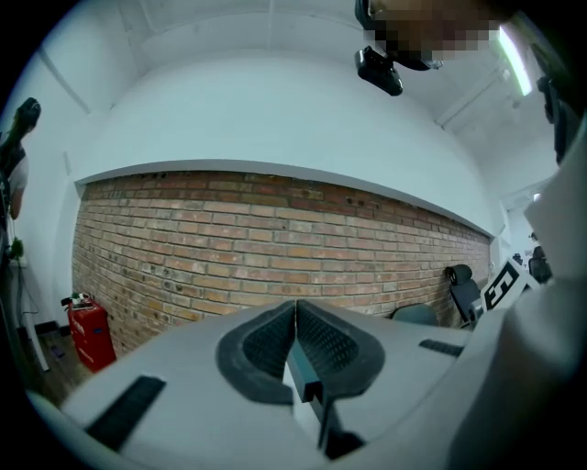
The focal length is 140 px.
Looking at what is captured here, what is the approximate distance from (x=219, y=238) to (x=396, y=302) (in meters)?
1.009

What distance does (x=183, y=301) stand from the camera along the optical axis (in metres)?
0.503

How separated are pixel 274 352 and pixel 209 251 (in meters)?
0.606

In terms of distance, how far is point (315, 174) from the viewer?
584 millimetres

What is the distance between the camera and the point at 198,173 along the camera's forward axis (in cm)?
61.0

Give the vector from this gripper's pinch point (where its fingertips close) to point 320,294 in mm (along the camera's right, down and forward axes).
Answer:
(116, 225, 490)

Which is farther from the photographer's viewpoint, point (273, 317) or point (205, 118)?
point (205, 118)

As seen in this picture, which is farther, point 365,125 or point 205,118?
point 365,125

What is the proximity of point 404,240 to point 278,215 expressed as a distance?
30.04 inches

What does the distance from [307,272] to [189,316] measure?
596 millimetres

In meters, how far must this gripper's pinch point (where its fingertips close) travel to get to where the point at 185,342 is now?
0.088

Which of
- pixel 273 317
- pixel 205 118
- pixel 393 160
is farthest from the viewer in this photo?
pixel 393 160

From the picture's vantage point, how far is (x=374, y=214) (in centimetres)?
71.1

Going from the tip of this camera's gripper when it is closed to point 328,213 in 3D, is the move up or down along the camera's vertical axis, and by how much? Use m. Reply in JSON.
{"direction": "up", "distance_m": 0.154}

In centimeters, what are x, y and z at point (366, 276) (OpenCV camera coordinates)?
(37.3, 22.1, 64.5)

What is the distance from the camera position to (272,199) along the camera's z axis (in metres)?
0.642

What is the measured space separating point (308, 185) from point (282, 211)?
0.192 metres

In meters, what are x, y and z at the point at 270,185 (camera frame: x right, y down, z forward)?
(-0.114, -0.234, 0.651)

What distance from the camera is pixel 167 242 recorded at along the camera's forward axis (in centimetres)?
53.5

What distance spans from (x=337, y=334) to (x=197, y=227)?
69.7 cm

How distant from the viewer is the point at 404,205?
76.1 cm

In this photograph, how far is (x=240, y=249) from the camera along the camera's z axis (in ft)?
1.918

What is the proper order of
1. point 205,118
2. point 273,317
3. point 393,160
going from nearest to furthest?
1. point 273,317
2. point 205,118
3. point 393,160

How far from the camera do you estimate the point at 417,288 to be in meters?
0.683

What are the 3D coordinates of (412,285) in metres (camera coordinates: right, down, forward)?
(0.743, 0.328, 0.679)

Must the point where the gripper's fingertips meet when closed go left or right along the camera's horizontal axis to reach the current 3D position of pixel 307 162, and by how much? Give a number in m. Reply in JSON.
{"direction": "right", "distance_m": 0.051}
